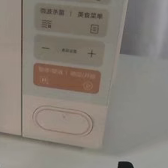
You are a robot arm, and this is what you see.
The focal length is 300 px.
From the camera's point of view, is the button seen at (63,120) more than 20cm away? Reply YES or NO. YES
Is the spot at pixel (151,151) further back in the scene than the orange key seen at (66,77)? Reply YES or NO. YES
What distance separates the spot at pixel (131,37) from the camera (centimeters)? ~61.8cm
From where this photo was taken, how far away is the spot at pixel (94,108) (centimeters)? ~27.1cm
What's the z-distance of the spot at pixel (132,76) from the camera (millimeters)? ~466mm
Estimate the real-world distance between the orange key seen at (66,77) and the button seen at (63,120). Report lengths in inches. ~1.8in
